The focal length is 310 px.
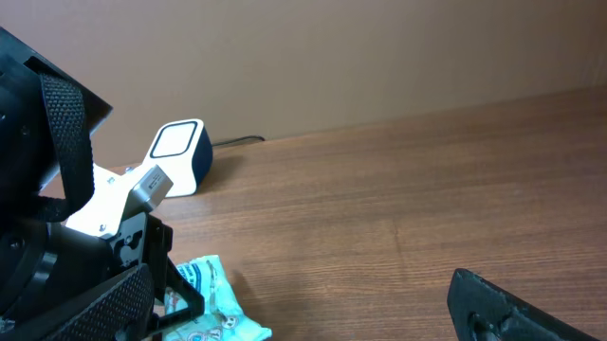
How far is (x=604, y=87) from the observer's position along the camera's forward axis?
0.54m

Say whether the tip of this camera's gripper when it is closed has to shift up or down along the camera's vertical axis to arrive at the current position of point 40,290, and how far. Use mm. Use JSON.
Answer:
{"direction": "down", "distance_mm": 22}

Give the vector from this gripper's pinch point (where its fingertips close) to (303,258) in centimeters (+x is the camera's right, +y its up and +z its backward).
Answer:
(0.4, -6.1, -23.7)

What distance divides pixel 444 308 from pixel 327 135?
391 millimetres

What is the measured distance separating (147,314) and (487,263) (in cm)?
29.1

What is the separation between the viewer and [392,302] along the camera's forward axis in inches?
10.47

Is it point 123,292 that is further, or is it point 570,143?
point 570,143

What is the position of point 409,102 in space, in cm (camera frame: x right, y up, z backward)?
(20.6, 12.6, -58.2)

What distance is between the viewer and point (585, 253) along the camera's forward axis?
0.27 metres

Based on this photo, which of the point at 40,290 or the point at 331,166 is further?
the point at 331,166

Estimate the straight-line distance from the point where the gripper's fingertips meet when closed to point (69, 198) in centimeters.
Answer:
12.0

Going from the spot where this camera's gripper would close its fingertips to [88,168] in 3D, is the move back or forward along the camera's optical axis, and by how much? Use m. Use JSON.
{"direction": "forward", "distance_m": 0.050}

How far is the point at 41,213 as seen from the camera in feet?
0.49

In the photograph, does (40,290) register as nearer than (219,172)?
Yes

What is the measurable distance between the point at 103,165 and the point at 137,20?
330 mm

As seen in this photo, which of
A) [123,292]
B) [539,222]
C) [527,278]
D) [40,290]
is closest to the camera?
[123,292]

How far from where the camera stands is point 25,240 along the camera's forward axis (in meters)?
0.14

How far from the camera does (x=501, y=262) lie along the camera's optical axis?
10.97 inches

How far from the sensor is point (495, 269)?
27.4cm

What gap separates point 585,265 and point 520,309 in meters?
0.28

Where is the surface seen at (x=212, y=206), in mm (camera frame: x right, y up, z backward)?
(-130, -56, -455)

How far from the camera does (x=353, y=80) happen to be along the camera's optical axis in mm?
564

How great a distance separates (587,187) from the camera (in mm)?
340

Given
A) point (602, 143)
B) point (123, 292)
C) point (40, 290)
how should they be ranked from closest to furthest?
point (123, 292) < point (40, 290) < point (602, 143)

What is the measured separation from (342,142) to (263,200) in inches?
7.69

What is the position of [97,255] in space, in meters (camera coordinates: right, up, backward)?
(-0.115, -0.049, -0.173)

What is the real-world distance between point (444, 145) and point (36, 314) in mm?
492
